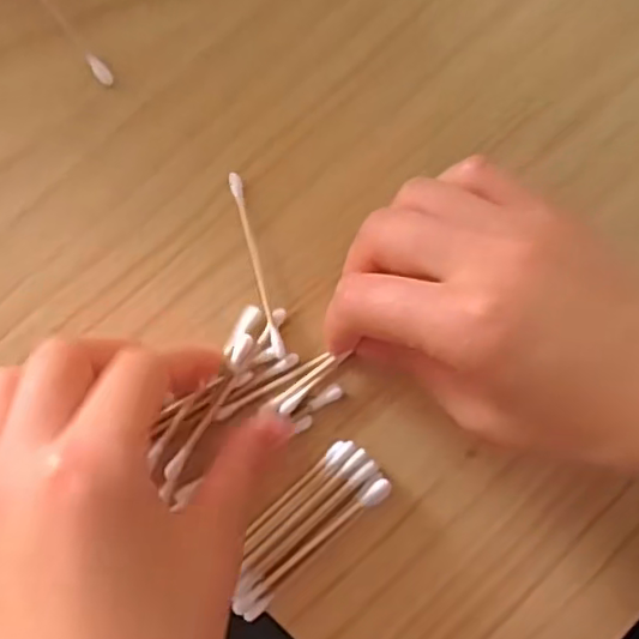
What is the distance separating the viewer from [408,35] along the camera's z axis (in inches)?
11.37

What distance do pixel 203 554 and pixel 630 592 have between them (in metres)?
0.190

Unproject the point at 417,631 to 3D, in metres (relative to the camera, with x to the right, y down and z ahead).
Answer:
(0.038, 0.121, 0.291)

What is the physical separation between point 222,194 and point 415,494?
0.449ft

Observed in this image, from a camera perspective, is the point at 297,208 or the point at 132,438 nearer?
the point at 132,438

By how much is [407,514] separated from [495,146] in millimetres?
149

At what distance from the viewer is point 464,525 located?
0.293 m

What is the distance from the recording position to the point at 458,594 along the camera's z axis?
293 mm

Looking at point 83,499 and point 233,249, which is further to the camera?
point 233,249

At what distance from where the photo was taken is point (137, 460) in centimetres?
20.4

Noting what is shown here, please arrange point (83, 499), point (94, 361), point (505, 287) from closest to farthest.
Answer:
1. point (83, 499)
2. point (505, 287)
3. point (94, 361)

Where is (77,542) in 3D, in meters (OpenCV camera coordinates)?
(-0.060, 0.055, 0.189)

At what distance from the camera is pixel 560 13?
29.7cm

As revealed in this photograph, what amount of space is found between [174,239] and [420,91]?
0.365ft

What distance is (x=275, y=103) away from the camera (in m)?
0.286

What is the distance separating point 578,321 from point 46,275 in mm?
185

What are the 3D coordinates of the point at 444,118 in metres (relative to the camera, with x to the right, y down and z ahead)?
(0.049, -0.079, 0.290)

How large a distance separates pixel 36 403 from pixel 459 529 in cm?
16.5

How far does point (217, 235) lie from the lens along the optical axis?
0.282m

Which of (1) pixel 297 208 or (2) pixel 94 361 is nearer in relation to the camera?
(2) pixel 94 361

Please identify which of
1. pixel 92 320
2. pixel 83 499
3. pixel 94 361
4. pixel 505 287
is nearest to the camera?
pixel 83 499

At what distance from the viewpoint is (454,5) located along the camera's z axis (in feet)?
0.952

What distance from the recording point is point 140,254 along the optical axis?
27.9cm
